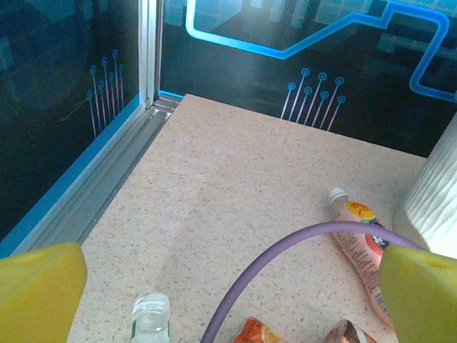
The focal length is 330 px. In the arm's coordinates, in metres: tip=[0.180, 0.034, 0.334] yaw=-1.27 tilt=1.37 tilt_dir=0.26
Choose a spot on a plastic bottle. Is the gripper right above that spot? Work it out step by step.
Plastic bottle: at (363, 250)
Going straight down, the gripper lands: below the picture
Offset right in the picture ≈ 0.239 m
Offset up in the picture ≈ 0.211 m
Picture right, in the arm's axes = (cos(yaw), sin(yaw)) = (cos(-1.27), sin(-1.27)) = (0.296, -0.955)
Picture up, in the arm's axes = (-sin(yaw), cos(yaw)) = (0.955, 0.296)
Move = offset right × picture right + offset up × picture up = 0.239 × (0.296, -0.955) + 0.211 × (0.955, 0.296) = (0.272, -0.166) m
New position = tip + move = (0.180, 0.034) + (0.272, -0.166) = (0.452, -0.132) m
Distance to move = √(0.272² + (-0.166)²) = 0.319 m
Lined up (within 0.02 m)? 0.319 ≥ 0.02, so no
